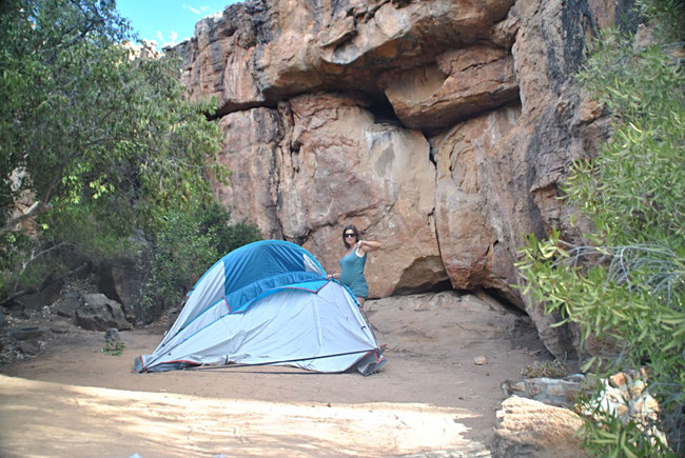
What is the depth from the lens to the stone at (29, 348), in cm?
676.2
